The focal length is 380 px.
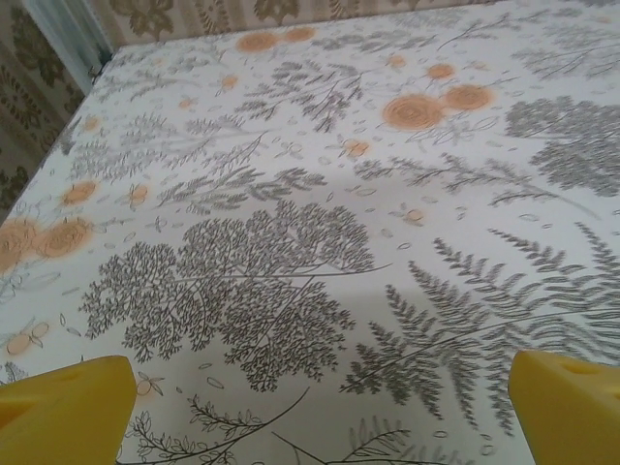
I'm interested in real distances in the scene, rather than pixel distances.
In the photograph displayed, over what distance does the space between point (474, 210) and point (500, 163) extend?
0.042 meters

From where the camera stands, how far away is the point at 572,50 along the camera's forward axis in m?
0.284

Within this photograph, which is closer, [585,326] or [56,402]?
[56,402]

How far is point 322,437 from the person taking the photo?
148 millimetres

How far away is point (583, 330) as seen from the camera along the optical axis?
15.9 cm

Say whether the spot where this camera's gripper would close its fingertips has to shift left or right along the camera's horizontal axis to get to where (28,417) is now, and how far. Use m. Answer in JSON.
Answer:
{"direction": "left", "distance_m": 0.051}

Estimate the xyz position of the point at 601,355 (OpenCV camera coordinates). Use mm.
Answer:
(118, 50, 152)

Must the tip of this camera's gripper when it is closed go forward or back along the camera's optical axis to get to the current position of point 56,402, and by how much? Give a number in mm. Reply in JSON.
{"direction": "back", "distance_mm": 24}

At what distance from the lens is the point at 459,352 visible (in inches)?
6.32

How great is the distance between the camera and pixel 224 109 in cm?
29.4

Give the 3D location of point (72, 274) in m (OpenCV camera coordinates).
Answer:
(-0.137, 0.024, 0.213)

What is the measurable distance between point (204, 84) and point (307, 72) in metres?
0.088

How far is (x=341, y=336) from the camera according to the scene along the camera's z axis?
171 millimetres

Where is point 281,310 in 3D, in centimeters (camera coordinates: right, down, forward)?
(-1.5, 3.7, 18.3)

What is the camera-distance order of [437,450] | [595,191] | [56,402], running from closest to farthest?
[56,402], [437,450], [595,191]

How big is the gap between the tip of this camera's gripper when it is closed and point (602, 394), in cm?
5.7

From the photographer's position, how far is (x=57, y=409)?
6.9 centimetres

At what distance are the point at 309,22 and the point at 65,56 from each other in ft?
0.868

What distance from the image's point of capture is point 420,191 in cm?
21.8

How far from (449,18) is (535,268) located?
0.862 ft

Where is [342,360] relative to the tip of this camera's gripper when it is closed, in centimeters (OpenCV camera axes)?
(1.1, 2.1, 7.1)

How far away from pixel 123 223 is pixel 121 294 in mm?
53

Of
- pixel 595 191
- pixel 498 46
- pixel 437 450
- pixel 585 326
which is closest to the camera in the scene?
pixel 437 450

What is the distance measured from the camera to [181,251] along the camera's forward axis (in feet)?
0.699

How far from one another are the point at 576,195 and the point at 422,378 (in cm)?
13.4

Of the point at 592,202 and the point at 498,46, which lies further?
the point at 498,46

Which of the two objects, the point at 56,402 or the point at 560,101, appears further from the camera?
the point at 560,101
